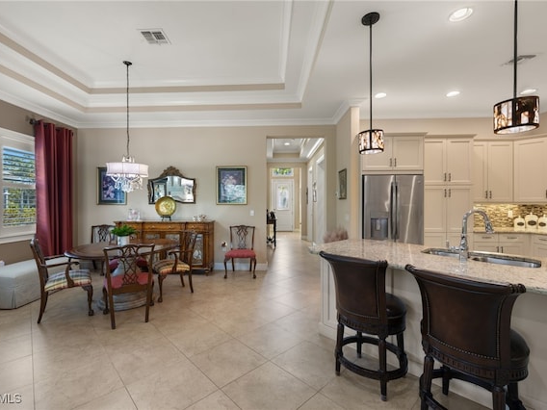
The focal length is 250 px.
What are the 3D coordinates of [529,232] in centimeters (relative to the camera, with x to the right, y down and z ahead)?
(412, 45, 425)

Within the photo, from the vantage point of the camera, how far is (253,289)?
3905 mm

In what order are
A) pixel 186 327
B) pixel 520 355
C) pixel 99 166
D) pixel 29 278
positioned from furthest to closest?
1. pixel 99 166
2. pixel 29 278
3. pixel 186 327
4. pixel 520 355

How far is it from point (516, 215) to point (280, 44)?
5.02 m

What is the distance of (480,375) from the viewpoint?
1355 mm

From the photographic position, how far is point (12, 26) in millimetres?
2687

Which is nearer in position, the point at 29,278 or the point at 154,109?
the point at 29,278

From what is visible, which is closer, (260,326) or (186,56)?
(260,326)

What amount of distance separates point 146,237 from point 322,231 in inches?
160

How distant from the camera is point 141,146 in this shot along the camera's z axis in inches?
195

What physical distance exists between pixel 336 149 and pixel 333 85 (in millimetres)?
1636

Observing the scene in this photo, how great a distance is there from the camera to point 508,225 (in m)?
4.70

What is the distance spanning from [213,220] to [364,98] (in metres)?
3.40

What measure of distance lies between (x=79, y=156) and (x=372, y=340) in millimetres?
5946

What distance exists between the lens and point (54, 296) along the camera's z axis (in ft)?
11.4

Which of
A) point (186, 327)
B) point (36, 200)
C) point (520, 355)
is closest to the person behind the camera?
point (520, 355)

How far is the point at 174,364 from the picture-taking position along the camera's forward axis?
82.0 inches

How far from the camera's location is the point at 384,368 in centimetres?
177

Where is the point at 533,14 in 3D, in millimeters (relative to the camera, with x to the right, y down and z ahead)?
(2168, -1594, 2204)

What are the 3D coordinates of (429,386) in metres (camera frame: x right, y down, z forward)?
(0.93, 1.09, 1.55)

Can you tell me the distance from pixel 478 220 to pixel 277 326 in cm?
416

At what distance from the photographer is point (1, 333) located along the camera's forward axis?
248cm
